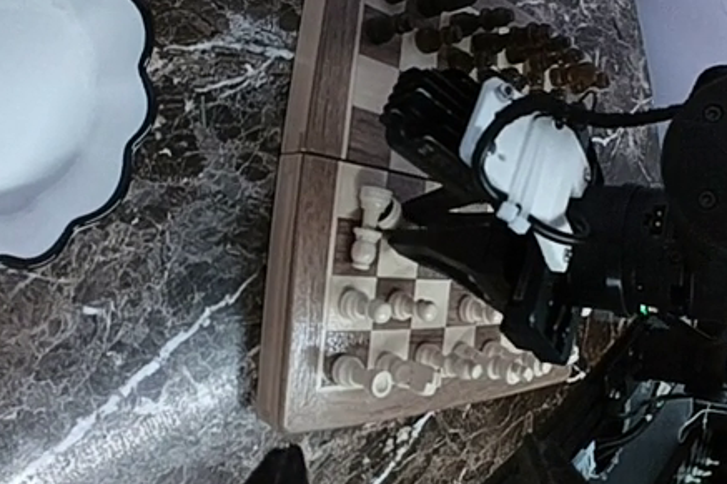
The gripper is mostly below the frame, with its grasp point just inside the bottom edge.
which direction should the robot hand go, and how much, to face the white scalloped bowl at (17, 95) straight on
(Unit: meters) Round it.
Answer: Left: 0.16 m / up: 0.03 m
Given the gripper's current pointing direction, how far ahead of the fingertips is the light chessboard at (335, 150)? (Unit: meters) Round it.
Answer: About 0.21 m
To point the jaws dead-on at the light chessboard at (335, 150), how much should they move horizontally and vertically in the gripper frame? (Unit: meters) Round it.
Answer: Left: 0.04 m / down: 0.02 m
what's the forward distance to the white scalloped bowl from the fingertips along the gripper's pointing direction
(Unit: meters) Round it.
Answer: About 0.13 m
